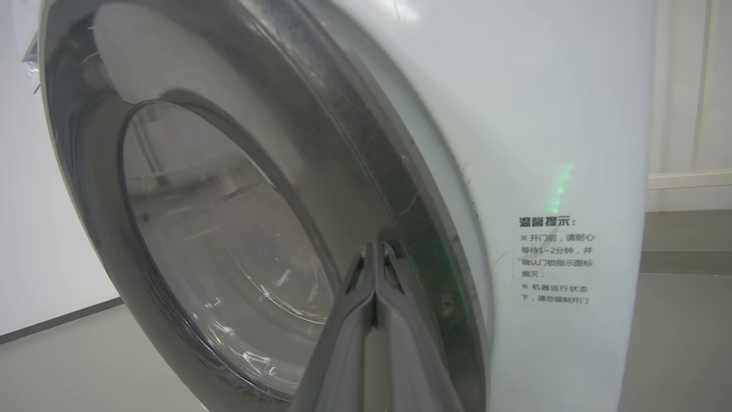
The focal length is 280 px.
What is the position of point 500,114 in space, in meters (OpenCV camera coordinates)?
(0.062, -0.041, 0.127)

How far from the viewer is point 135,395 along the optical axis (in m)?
0.736

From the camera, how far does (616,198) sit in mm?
117

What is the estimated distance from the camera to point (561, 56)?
0.111 meters

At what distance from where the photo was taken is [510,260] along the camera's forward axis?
0.467 ft

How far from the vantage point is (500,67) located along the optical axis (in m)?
0.121

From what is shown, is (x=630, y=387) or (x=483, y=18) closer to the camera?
(x=483, y=18)

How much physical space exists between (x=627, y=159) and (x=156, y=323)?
43.8 centimetres

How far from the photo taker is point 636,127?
0.109 m

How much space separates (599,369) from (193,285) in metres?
0.373

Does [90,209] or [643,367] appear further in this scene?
[643,367]

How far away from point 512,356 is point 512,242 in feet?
0.238

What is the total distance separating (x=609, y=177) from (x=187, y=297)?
0.396 meters

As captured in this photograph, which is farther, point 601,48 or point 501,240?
point 501,240

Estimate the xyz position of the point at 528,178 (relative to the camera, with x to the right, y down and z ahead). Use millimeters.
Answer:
(77, -12, 130)

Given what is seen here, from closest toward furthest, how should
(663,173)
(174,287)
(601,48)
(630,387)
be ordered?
(601,48), (174,287), (630,387), (663,173)

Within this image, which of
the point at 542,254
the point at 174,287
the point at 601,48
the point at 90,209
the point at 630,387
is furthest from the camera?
the point at 630,387

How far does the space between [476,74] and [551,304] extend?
0.386 ft

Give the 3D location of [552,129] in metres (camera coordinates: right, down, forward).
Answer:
(0.083, -0.032, 0.121)

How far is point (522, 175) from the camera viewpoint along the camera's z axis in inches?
5.17

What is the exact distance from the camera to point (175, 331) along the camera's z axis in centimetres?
32.3

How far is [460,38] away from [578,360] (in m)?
0.174

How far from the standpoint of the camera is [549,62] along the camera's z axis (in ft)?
0.373
